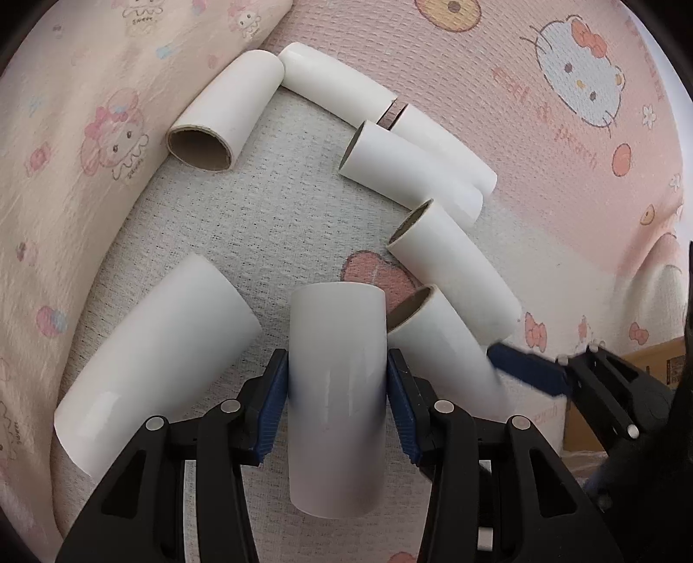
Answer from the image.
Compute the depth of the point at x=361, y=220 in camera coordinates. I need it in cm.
17.5 cm
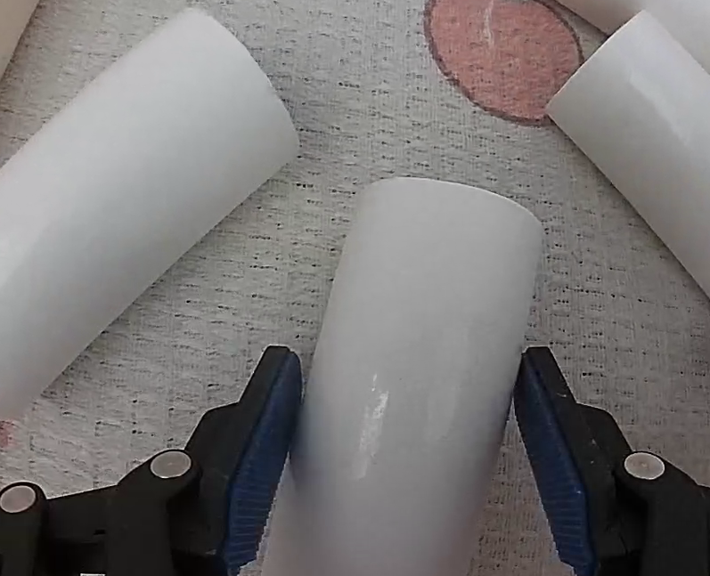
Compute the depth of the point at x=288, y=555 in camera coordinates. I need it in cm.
10.6 cm
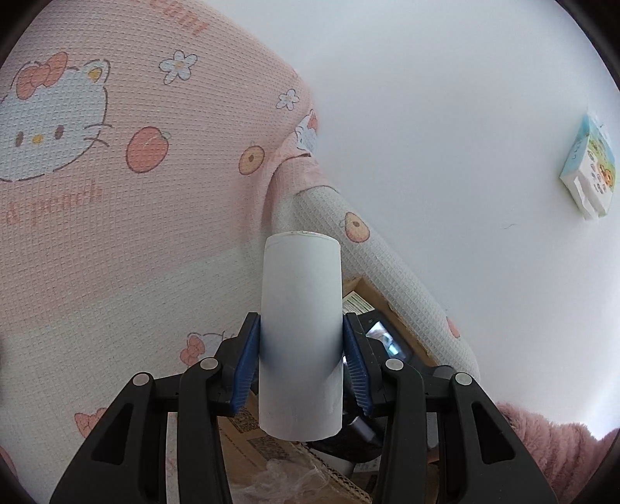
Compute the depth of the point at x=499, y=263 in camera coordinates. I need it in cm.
39.0 cm
